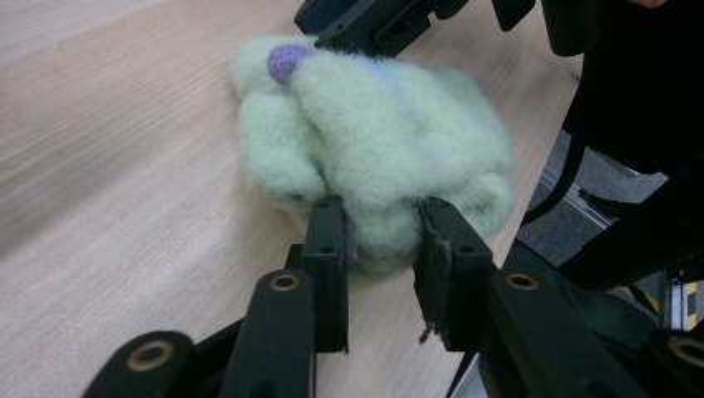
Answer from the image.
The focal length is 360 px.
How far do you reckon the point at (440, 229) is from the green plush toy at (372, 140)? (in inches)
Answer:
1.5in
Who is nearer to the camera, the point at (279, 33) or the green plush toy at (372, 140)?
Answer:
the green plush toy at (372, 140)
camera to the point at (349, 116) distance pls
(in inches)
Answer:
4.1in
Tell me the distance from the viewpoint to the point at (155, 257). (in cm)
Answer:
11.1cm
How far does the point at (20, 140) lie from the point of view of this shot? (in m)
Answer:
0.114m
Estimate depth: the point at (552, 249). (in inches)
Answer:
40.0in
